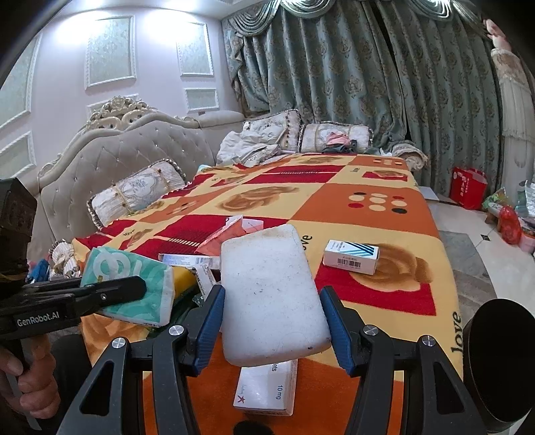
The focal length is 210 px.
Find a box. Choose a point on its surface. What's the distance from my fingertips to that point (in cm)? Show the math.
Where the fingertips would meet: pixel (270, 295), depth ≈ 12.9 cm
Box: pixel (348, 256), depth ≈ 25.2 cm
Ahead = object depth − fingertip depth = 25.2 − 12.9 = 12.3 cm
Right of the fingertips ≈ 10.1 cm
Down from the fingertips ≈ -1.3 cm
Distance = √(ahead² + right² + down²) = √(12.3² + 10.1² + (-1.3)²) = 16.0 cm
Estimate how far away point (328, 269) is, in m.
0.274
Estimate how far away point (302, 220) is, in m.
0.415
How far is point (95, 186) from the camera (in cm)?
87.8
